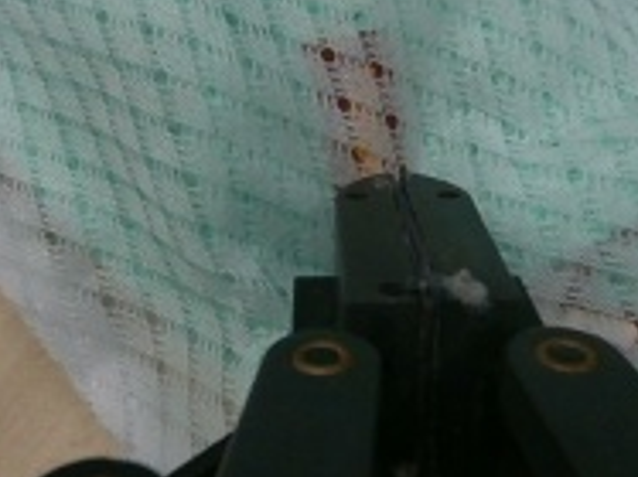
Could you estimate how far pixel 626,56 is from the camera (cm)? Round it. about 14 cm
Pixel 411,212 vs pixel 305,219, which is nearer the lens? pixel 411,212
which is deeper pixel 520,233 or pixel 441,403 pixel 520,233
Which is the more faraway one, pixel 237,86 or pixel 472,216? pixel 237,86
